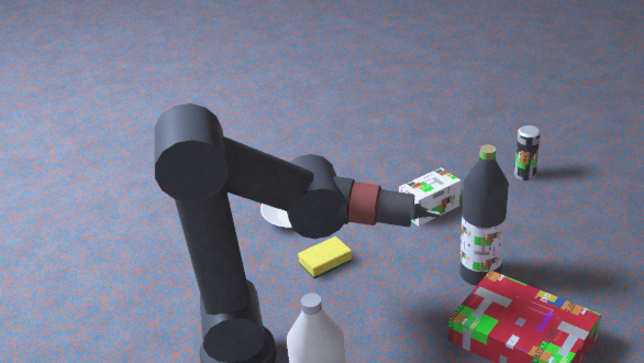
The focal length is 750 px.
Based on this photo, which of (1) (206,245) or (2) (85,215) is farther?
(2) (85,215)

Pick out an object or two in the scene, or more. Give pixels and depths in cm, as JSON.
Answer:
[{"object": "sponge", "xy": [324, 257], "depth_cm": 161.9}, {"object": "box", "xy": [434, 193], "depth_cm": 171.7}]

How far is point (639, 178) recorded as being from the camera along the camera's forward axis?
6.004 ft

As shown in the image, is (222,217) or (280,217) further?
(280,217)

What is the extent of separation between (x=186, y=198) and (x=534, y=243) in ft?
2.81

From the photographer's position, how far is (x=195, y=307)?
156.8 cm

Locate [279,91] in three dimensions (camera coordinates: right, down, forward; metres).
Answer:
(-0.133, -0.281, 2.365)

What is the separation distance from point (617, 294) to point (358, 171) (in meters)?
0.73

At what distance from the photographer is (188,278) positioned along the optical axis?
164.6 centimetres

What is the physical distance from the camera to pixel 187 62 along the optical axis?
260.0 centimetres

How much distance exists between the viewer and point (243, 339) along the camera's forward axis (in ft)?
4.37

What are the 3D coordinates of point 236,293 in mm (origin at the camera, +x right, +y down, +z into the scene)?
(-148, 194, 1302)

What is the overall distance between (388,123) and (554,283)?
2.539 ft

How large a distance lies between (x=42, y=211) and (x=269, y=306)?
0.71 m

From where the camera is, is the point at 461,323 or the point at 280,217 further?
the point at 280,217

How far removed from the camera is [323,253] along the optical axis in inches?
64.24

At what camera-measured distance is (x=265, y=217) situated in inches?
69.85

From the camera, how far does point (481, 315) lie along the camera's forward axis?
139.4 cm
